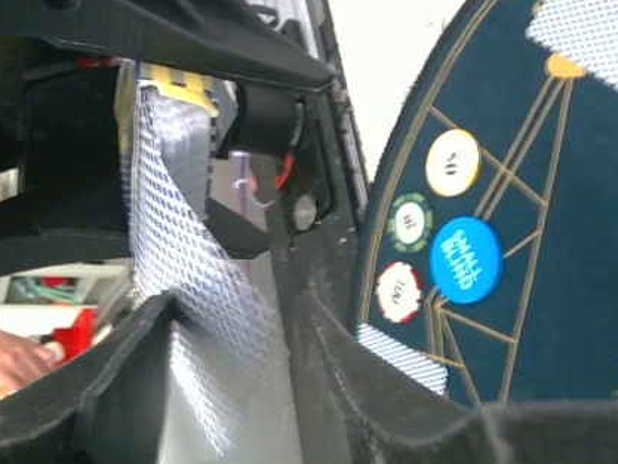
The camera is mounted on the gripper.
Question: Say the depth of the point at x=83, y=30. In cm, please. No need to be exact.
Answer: From where the picture was taken, the point at x=83, y=30 is about 15 cm away.

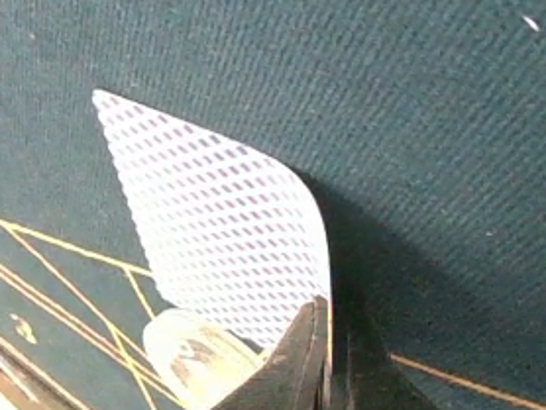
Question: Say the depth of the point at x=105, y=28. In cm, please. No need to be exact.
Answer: From where the picture was taken, the point at x=105, y=28 is about 14 cm away.

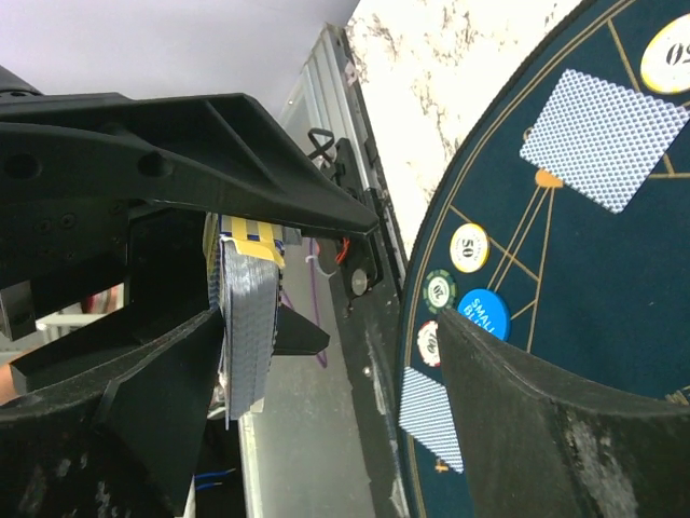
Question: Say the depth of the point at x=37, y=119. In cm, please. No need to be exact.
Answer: From where the picture was taken, the point at x=37, y=119 is about 11 cm away.

